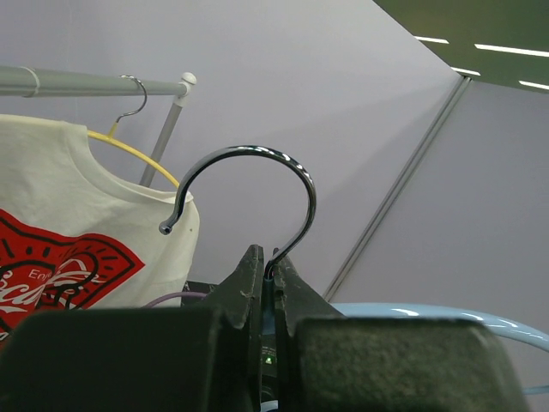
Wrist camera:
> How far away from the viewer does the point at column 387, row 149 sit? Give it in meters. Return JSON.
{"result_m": 1.119}
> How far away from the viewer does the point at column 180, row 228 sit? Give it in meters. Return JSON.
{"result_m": 0.553}
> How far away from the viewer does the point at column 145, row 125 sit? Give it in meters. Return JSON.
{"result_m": 0.769}
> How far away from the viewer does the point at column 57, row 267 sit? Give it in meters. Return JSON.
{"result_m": 0.463}
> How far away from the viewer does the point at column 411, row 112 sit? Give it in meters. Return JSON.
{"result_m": 1.082}
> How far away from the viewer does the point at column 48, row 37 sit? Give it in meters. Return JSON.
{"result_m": 0.623}
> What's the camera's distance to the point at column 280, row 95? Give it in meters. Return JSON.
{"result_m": 0.868}
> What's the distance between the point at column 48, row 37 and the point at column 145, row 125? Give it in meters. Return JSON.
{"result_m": 0.234}
